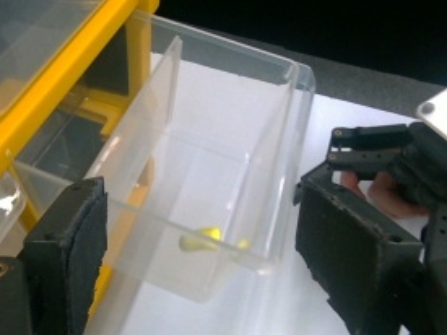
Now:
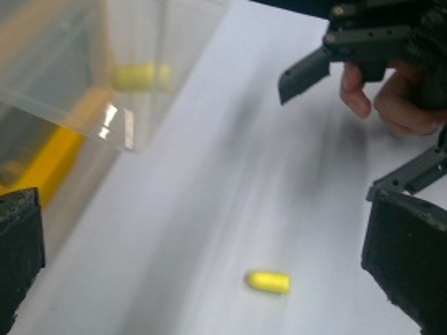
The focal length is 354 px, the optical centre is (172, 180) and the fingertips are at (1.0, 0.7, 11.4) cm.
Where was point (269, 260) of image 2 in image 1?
[287, 334]
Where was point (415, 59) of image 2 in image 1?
[400, 178]
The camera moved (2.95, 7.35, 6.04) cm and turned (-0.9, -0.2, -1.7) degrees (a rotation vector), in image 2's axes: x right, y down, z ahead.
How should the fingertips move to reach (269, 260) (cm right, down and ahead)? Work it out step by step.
Same point in image 1: (287, 334)
Lens distortion: small
Without the rotation = (287, 334) rotated by (0.9, 0.2, 1.7) degrees = (283, 331)
Parallax in y = 331 - 260 = 71 px
Pixels from centre = 331 - 180 = 151 px
Depth = (focal length * move down - pixels from centre * move ahead) / parallax = (354 * 7.35 - 151 * 6.04) / 71 = (2601.9 - 912.04) / 71 = 1689.86 / 71 = 23.8 cm
Right of the camera = (x - centre x) * depth / focal length = (269 - 172) * 23.8 / 354 = 6.5 cm
Down from the camera = (y - centre y) * depth / focal length = (260 - 180) * 23.8 / 354 = 5.4 cm
From the fingertips = (right, down, depth) - fingertips = (6.5, 5.4, 23.8) - (1.0, 0.7, 11.4) = (5.5, 4.7, 12.4) cm
Between the fingers? no
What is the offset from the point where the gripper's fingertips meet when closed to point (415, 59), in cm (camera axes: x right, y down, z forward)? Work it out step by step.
Same point in image 1: (400, 178)
Lens distortion: small
Without the rotation = (400, 178) rotated by (0.9, 0.2, 1.7) degrees = (402, 179)
Parallax in y = 179 - 59 = 120 px
Pixels from centre = 179 - 180 = -1 px
Depth = (focal length * move down - pixels from centre * move ahead) / parallax = (354 * 7.35 - (-1) * 6.04) / 120 = (2601.9 - (-6.04)) / 120 = 2607.94 / 120 = 21.7 cm
Right of the camera ≈ 15.0 cm
Down from the camera ≈ -7.6 cm
From the fingertips = (right, down, depth) - fingertips = (15.0, -7.6, 21.7) - (1.0, 0.7, 11.4) = (14.0, -8.3, 10.3) cm
Between the fingers? no
